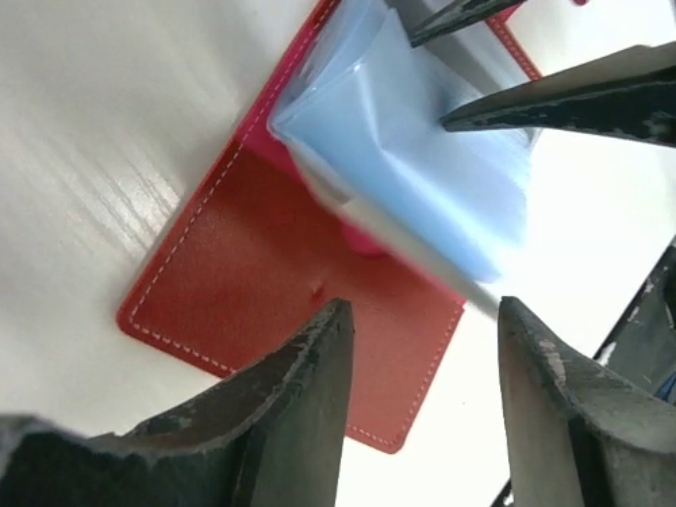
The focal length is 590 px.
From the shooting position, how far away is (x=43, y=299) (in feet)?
0.484

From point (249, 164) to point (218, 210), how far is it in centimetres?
1.6

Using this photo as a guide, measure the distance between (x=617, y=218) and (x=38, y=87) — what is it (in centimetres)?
24.5

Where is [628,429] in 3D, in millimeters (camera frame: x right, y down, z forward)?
(34, 21, 64)

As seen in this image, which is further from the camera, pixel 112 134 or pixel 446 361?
pixel 446 361

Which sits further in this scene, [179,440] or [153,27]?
[153,27]

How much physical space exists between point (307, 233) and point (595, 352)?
17.4 centimetres

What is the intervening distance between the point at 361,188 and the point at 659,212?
21.2cm

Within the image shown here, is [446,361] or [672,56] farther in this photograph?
[446,361]

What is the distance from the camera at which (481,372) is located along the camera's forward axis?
23.1 cm

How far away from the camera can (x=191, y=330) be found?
166 mm

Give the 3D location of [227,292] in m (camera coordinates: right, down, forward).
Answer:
(-0.030, 0.011, 0.170)

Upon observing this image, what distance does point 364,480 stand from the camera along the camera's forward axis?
0.204 metres

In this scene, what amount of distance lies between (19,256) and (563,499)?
12.7 cm

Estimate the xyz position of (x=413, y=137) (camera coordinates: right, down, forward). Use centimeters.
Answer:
(2.2, -3.4, 16.9)

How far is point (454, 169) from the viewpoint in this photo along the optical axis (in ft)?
0.587

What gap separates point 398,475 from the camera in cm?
21.2

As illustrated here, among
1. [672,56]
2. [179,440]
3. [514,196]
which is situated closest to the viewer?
[179,440]

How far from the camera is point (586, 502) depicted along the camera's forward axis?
60 mm

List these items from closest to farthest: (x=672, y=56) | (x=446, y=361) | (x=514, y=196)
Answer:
(x=672, y=56) → (x=514, y=196) → (x=446, y=361)

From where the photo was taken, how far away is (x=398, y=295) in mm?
203

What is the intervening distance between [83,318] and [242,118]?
65mm

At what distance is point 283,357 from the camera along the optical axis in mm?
105
